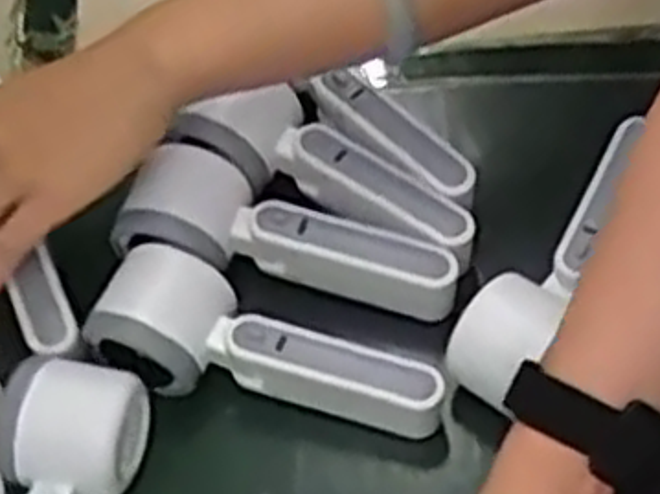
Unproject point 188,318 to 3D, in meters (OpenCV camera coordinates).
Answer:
(-0.064, 0.033, 0.563)

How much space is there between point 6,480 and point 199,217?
0.490 feet

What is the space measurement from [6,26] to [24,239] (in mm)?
213

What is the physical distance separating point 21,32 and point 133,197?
171 mm

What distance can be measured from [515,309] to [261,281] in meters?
0.13

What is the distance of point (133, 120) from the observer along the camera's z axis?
53.7cm

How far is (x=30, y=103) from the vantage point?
548 mm

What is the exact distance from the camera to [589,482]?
0.47 metres

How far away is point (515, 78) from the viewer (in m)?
0.66

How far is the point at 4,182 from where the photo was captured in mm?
554

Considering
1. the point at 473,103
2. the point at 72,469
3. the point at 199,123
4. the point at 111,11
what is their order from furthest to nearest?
the point at 111,11 > the point at 473,103 > the point at 199,123 > the point at 72,469

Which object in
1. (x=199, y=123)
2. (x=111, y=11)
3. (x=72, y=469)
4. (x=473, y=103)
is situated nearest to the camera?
(x=72, y=469)

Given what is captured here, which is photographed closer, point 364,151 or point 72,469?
point 72,469

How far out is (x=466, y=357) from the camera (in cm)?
55.8

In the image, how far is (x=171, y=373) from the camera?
0.57 metres

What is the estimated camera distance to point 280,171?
2.051 ft

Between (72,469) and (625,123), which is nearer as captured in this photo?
(72,469)

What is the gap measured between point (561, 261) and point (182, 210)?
7.17 inches

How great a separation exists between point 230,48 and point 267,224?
3.58 inches

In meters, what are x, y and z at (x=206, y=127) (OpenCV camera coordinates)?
(-0.059, -0.058, 0.599)

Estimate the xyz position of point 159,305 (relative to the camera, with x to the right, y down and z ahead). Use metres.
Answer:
(-0.076, 0.027, 0.555)

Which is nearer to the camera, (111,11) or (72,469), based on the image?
(72,469)

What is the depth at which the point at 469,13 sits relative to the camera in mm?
542
